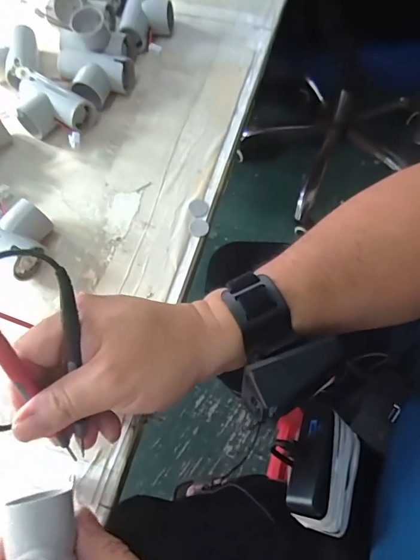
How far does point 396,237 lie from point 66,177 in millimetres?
303

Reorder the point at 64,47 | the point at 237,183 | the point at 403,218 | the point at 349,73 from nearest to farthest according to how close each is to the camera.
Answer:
the point at 403,218 < the point at 64,47 < the point at 349,73 < the point at 237,183

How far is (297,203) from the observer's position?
1236 millimetres

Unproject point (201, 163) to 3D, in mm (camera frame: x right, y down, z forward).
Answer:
(-8, -115, 402)

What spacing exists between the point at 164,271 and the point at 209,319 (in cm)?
10.7

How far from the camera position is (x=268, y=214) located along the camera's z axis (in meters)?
1.25

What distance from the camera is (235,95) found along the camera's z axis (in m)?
0.45

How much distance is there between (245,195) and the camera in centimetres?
129.8

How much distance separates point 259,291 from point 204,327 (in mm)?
43

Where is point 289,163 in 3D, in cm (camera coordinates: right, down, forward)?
(25.7, -37.5, 131.6)

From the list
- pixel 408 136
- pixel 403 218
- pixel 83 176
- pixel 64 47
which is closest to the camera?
pixel 403 218

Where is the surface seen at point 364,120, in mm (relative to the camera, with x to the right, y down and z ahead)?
(521, -537, 1378)

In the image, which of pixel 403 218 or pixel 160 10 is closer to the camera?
pixel 403 218

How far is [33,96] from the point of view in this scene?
42.4cm

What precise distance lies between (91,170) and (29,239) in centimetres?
10.1

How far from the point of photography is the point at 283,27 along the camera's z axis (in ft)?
2.52

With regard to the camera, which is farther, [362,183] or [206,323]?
[362,183]

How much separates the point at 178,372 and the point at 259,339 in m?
0.06

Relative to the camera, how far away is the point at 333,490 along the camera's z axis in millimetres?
270

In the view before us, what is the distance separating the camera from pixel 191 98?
17.34 inches

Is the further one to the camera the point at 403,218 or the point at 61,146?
the point at 61,146

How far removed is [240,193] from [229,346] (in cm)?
109.7

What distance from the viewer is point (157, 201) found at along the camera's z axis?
1.251ft
